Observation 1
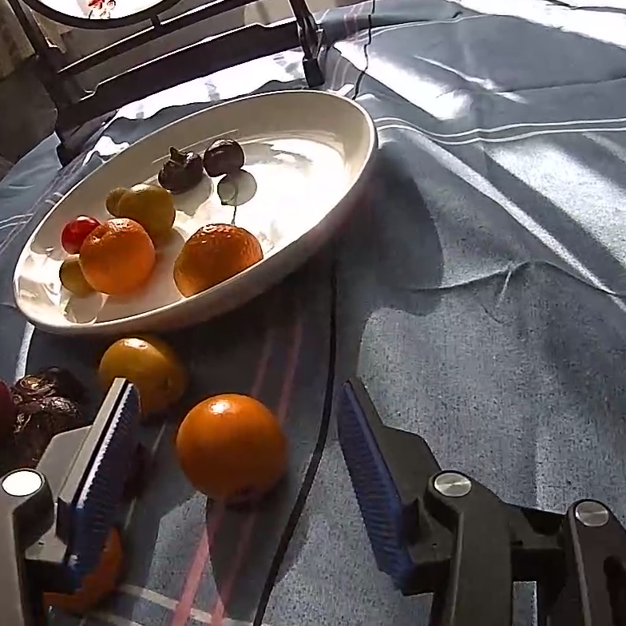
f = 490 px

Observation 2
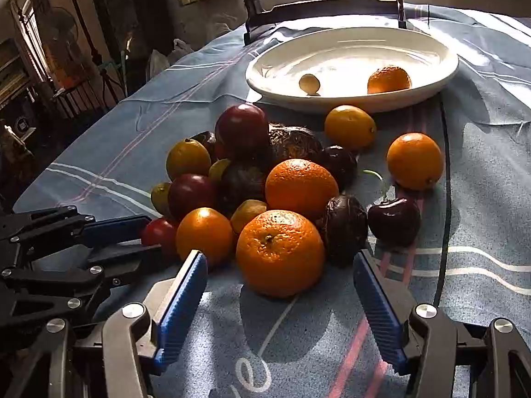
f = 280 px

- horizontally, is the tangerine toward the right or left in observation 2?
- right
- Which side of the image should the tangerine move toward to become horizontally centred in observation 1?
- right
